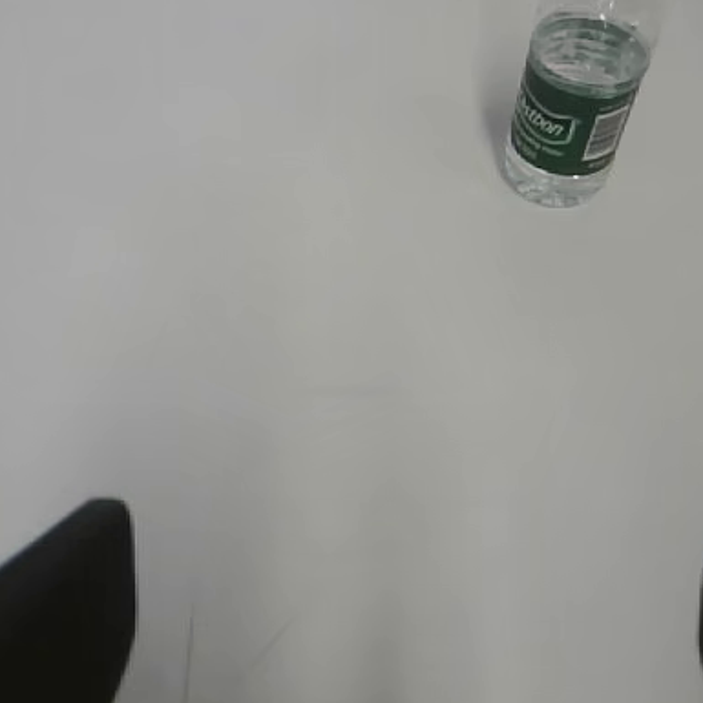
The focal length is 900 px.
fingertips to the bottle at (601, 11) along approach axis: 32.5 centimeters
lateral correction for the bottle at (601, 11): Right
